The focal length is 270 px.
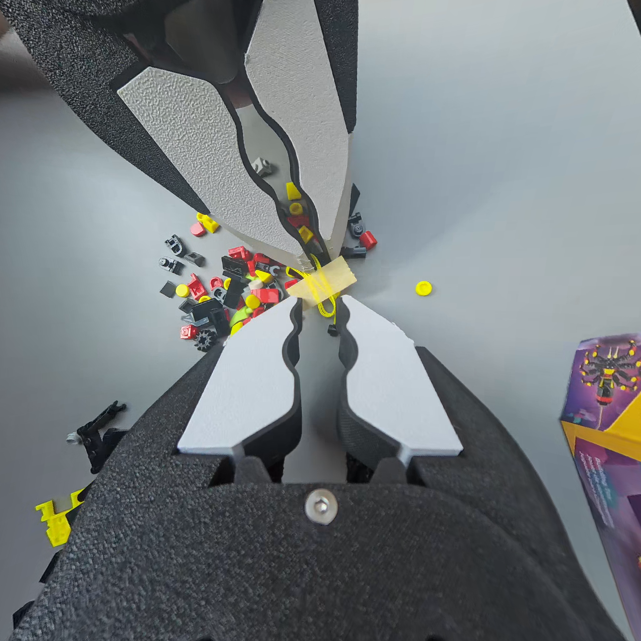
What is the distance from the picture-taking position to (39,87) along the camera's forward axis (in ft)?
0.669

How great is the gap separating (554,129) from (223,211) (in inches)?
7.35

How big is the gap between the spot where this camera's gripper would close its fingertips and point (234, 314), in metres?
0.053

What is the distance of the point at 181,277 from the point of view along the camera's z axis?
0.169m

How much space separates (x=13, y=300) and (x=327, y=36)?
244 millimetres

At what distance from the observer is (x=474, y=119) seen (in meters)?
0.158

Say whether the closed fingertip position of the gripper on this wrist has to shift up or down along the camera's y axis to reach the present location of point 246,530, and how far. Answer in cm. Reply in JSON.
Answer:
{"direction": "down", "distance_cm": 4.6}

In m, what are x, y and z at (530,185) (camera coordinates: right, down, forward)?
(0.116, -0.074, 0.149)

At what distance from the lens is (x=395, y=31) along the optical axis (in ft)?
0.564

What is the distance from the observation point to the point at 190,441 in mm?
64

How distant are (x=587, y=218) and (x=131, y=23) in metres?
0.207

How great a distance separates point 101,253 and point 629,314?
30.6 centimetres

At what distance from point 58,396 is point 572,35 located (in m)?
0.377

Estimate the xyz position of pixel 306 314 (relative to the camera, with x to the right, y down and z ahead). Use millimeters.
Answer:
(-8, -3, 156)

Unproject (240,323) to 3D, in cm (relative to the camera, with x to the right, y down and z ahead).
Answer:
(-4.6, 0.2, 15.5)

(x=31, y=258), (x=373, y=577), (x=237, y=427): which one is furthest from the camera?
(x=31, y=258)

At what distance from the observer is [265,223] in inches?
4.39

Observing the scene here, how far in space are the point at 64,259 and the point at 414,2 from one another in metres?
0.284

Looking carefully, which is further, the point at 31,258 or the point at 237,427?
the point at 31,258

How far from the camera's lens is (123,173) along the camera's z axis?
184 mm

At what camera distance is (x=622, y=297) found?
135mm

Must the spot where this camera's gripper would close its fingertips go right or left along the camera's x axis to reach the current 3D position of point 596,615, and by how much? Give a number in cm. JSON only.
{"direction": "right", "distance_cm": 4.3}

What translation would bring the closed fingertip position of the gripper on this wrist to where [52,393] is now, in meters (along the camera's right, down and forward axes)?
(-0.168, 0.056, 0.026)

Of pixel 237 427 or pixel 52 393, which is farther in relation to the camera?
pixel 52 393

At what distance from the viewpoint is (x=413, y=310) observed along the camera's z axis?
0.487ft

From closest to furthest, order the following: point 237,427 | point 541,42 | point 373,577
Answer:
point 373,577, point 237,427, point 541,42

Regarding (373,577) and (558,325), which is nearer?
(373,577)
